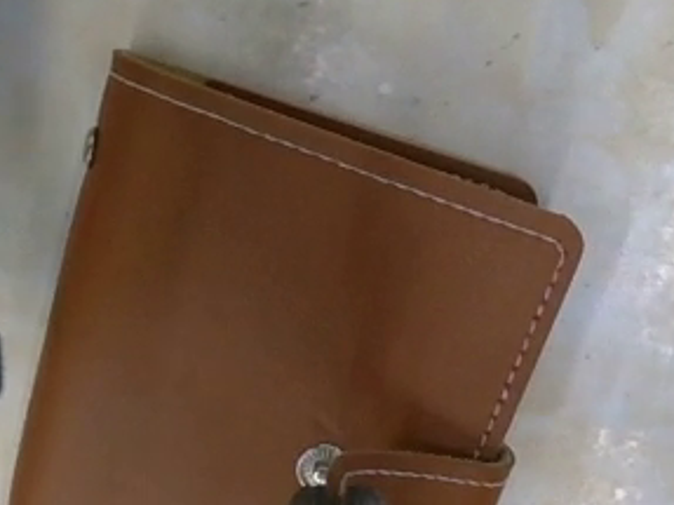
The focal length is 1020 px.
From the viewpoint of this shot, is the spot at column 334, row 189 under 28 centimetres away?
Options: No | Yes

Yes

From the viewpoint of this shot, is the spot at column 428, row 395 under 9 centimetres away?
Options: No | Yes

No

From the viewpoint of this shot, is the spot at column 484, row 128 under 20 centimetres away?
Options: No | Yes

Yes

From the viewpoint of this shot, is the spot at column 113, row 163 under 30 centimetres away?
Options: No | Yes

Yes

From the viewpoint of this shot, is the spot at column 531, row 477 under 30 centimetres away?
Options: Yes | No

Yes

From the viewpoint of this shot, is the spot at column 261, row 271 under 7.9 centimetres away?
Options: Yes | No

No

